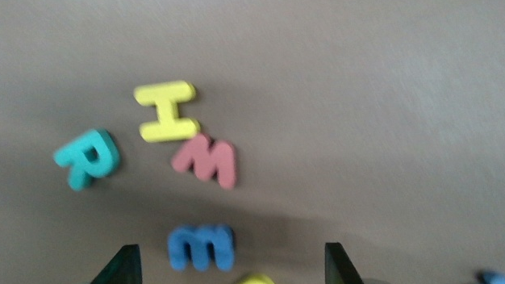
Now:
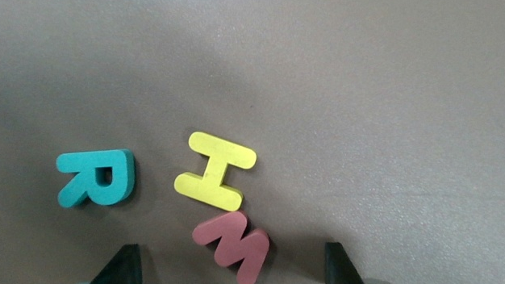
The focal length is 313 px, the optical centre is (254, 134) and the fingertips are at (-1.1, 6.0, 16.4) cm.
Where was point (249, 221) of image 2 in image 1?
[211, 139]
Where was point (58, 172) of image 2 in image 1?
[59, 166]
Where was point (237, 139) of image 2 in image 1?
[170, 79]
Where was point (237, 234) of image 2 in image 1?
[205, 151]
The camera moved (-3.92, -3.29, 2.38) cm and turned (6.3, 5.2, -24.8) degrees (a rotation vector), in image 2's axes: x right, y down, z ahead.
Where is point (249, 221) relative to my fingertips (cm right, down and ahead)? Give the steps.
In image 1: (211, 139)
Lens distortion: small
Without the rotation = (211, 139) rotated by (-6.3, -5.2, 24.8) degrees = (177, 148)
Shift in y = 148 - 221 = -73 px
Pixels from centre = 148 - 134 = 14 px
Depth = (focal length · move down - pixels from centre · move ahead) / shift = (313 · (-3.29) - 14 · 2.38) / (-73) = (-1029.77 - 33.32) / (-73) = -1063.09 / (-73) = 14.6 cm
Right of the camera = (x - centre x) · depth / focal length = (249 - 254) · 14.6 / 313 = -0.2 cm
Down from the camera = (y - centre y) · depth / focal length = (221 - 134) · 14.6 / 313 = 4.1 cm
From the fingertips = (right, down, depth) - fingertips = (-0.2, 4.1, 14.6) - (-1.1, 6.0, 16.4) = (0.9, -1.9, -1.8) cm
Would closing now pinch that exact spot? no
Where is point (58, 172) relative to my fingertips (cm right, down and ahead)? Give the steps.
In image 1: (59, 166)
Lens distortion: small
Without the rotation = (59, 166) rotated by (-6.3, -5.2, 24.8) degrees = (15, 106)
Shift in y = 106 - 172 = -66 px
Pixels from centre = 106 - 134 = -28 px
Depth = (focal length · move down - pixels from centre · move ahead) / shift = (313 · (-3.29) - (-28) · 2.38) / (-66) = (-1029.77 - (-66.64)) / (-66) = -963.13 / (-66) = 14.6 cm
Right of the camera = (x - centre x) · depth / focal length = (58 - 254) · 14.6 / 313 = -9.1 cm
Down from the camera = (y - centre y) · depth / focal length = (172 - 134) · 14.6 / 313 = 1.8 cm
From the fingertips = (right, down, depth) - fingertips = (-9.1, 1.8, 14.6) - (-1.1, 6.0, 16.4) = (-8.0, -4.2, -1.8) cm
Would closing now pinch that exact spot? no
